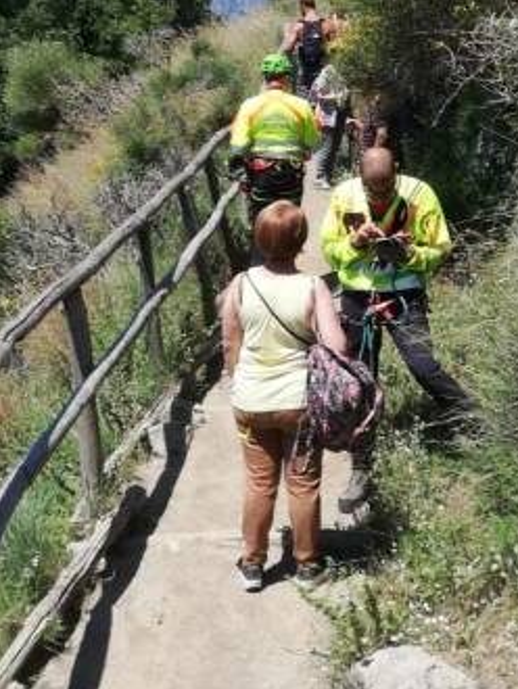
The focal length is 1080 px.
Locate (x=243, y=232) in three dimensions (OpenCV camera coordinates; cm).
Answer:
(-14, -104, 995)

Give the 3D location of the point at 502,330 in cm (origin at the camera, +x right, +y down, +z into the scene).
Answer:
(121, -7, 533)

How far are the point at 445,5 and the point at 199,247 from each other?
10.7 feet

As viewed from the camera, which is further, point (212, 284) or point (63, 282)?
point (212, 284)

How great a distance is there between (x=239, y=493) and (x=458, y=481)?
4.36 ft

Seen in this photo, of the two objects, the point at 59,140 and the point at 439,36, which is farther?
the point at 59,140

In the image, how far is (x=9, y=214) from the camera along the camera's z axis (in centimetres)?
1808

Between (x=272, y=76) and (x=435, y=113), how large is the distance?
2.53 meters

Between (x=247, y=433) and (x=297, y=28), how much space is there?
8019mm

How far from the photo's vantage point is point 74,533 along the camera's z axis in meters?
5.60

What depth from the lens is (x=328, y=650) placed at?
15.8ft

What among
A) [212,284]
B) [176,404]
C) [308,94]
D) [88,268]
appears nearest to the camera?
[88,268]

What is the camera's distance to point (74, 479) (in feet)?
20.0

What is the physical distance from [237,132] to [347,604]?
3804mm

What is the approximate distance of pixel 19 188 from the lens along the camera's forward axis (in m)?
23.7

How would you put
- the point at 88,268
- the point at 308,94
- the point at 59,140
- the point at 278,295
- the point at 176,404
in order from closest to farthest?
the point at 278,295, the point at 88,268, the point at 176,404, the point at 308,94, the point at 59,140

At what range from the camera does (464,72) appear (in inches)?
339

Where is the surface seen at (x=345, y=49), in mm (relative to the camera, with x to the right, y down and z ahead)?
(822, -2822, 10052)

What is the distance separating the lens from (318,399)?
4.60m

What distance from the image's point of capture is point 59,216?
48.4 feet

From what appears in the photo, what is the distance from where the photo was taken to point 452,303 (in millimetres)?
7300

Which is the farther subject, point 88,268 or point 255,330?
point 88,268

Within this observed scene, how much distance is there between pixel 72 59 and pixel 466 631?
2653cm
